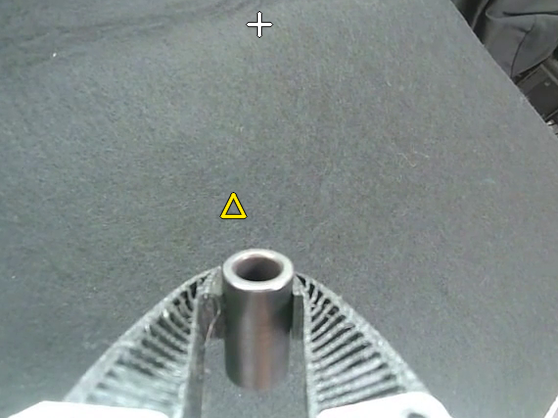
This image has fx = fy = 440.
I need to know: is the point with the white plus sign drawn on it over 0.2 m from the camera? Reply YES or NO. YES.
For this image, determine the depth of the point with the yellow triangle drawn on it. 0.245 m.
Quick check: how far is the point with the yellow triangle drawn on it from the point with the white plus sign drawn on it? 0.150 m.
